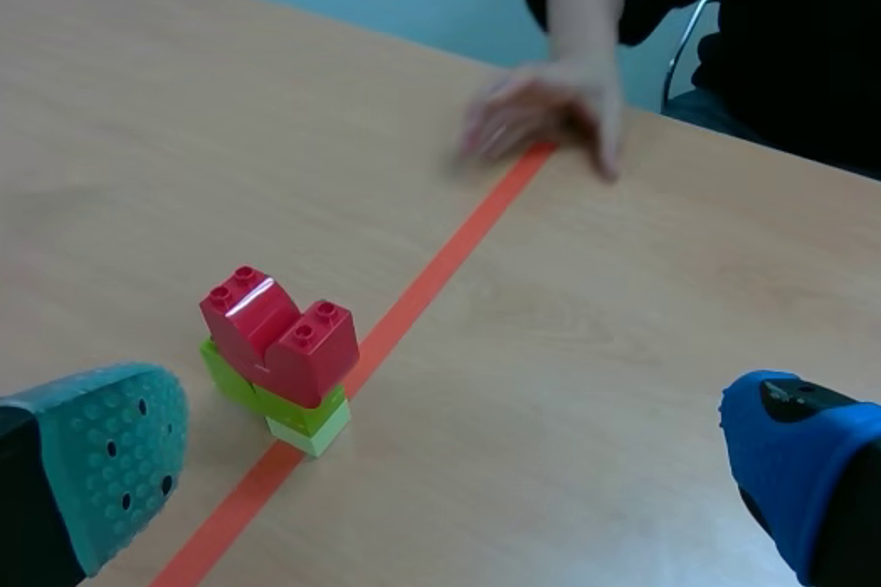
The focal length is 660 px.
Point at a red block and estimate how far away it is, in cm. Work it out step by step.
Position in the image: (288, 352)
Edges: (201, 301), (349, 369)
Apparent size = √((349 - 201)² + (369 - 301)²) = 163 px
True size ≈ 7.4 cm
Depth = focal length · true size / apparent size = 660 · 7.4 / 163 = 30.0 cm
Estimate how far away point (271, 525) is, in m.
0.338
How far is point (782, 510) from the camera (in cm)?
10.2
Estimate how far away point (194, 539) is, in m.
0.330
